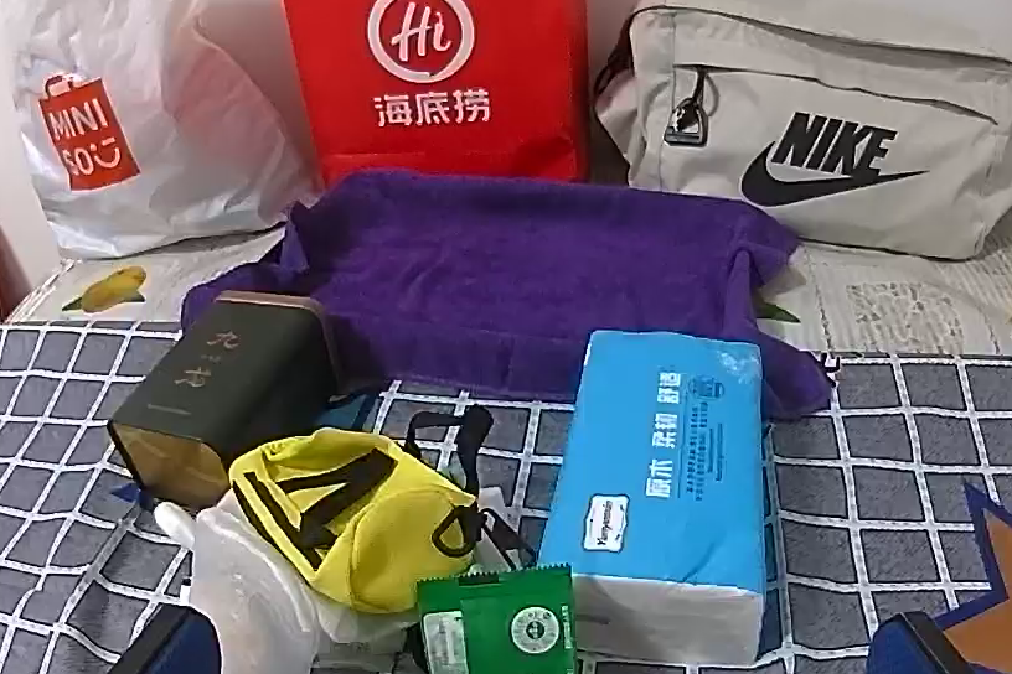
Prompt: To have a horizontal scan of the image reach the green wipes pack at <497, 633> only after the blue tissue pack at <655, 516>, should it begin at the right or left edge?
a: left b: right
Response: b

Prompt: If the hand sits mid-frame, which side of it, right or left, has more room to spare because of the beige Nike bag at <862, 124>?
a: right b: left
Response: b

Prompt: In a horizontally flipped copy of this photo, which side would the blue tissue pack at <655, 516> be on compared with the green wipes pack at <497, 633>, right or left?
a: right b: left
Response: b

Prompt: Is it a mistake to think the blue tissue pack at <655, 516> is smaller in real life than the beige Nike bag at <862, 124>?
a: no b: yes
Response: a

